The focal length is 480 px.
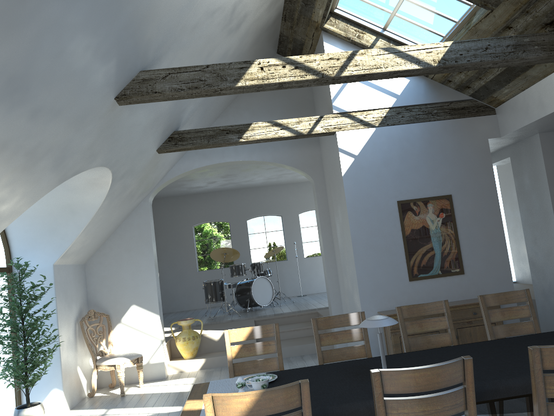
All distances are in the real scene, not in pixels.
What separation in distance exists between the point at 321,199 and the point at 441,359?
445cm

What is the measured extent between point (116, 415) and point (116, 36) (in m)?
4.17

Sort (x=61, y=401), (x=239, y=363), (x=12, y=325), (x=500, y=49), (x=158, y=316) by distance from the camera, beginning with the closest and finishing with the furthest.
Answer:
(x=239, y=363) → (x=500, y=49) → (x=12, y=325) → (x=61, y=401) → (x=158, y=316)

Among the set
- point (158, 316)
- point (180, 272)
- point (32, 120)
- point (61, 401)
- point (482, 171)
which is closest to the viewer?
point (32, 120)

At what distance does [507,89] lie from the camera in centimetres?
594

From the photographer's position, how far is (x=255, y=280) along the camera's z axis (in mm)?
10056

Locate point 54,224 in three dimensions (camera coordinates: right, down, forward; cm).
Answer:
(-275, 20, 593)

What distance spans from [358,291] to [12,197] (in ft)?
13.3

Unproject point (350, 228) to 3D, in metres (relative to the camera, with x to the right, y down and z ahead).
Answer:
(0.94, 0.26, 6.18)

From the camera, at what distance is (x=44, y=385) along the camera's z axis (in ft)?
19.1

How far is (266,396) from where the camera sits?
206cm

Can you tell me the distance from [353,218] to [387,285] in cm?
96

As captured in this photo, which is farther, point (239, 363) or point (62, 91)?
point (239, 363)

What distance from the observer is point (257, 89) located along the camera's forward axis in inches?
174

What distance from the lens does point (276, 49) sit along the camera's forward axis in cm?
749

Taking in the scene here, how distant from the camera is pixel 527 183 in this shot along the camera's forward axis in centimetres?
687

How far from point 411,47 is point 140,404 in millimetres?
5025

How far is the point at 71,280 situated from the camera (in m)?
6.52

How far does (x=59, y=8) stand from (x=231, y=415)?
2450 mm

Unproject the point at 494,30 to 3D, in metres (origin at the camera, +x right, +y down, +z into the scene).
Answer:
(2.27, -1.85, 5.02)

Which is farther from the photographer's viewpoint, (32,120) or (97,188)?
(97,188)

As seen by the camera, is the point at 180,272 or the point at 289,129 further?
the point at 180,272

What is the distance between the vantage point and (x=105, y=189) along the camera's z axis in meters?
5.71
